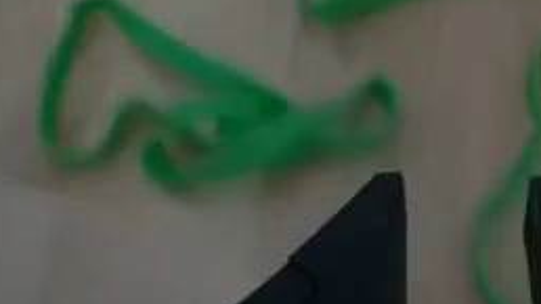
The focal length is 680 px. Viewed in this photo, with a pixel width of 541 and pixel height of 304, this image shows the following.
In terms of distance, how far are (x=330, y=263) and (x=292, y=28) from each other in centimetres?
9.7

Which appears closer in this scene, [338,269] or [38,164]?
[338,269]

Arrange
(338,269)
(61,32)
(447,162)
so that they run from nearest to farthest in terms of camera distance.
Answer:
(338,269), (447,162), (61,32)

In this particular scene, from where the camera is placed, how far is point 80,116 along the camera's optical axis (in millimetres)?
164

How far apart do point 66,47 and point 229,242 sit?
0.203 feet

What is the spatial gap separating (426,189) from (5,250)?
90 millimetres

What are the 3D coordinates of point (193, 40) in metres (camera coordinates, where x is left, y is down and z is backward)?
(0.018, -0.027, -0.166)

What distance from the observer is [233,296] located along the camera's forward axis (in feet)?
0.48

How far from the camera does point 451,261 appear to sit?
0.14 metres

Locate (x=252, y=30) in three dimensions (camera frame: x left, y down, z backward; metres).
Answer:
(0.004, -0.029, -0.165)

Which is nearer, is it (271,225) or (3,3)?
(271,225)

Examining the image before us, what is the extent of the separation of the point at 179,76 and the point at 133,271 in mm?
44

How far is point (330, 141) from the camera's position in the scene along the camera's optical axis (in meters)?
0.15

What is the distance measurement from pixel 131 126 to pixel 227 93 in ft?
0.07

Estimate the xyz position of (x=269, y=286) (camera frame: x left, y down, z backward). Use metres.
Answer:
(0.000, 0.014, -0.073)

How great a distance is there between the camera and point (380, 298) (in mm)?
76

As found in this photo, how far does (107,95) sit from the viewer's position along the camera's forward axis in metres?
0.17

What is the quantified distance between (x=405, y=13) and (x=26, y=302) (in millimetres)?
104

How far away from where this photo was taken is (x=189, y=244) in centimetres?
15.1

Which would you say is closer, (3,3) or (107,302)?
(107,302)

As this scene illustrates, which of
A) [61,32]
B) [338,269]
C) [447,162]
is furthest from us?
[61,32]

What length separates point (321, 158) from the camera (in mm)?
153

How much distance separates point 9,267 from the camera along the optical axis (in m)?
0.15
